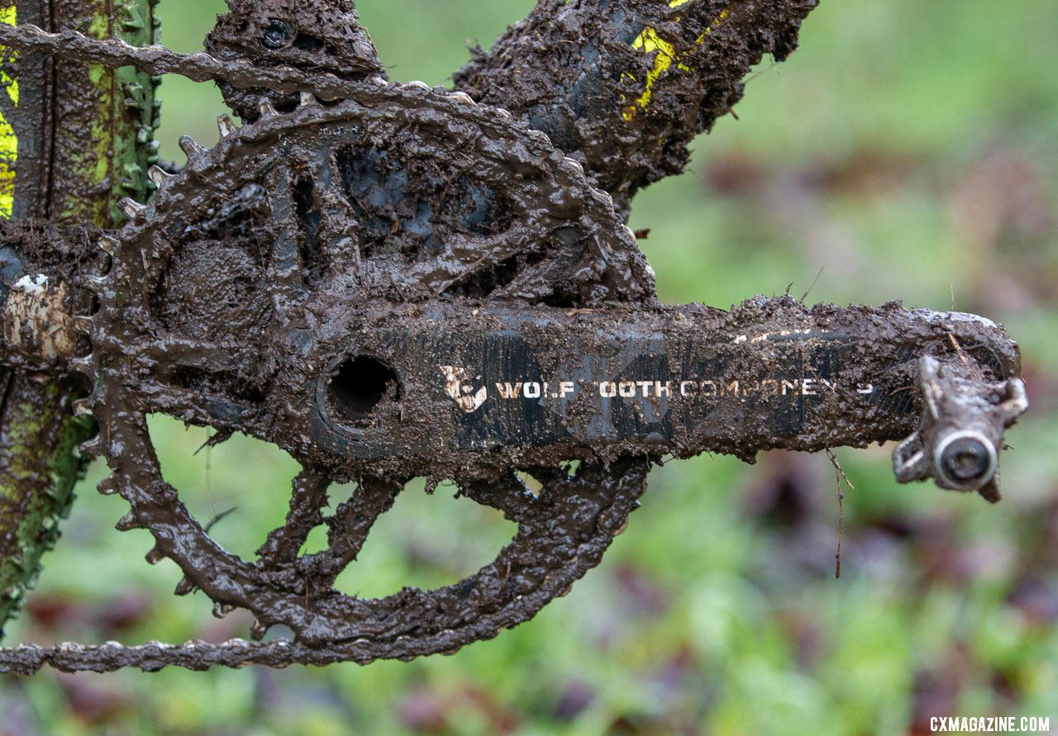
- Measure the width of the chainring at (268, 318) from the image. Give it in cm. Use a full sentence.
- To fit around the chainring at (268, 318), the fingers should spread 16.8 cm.
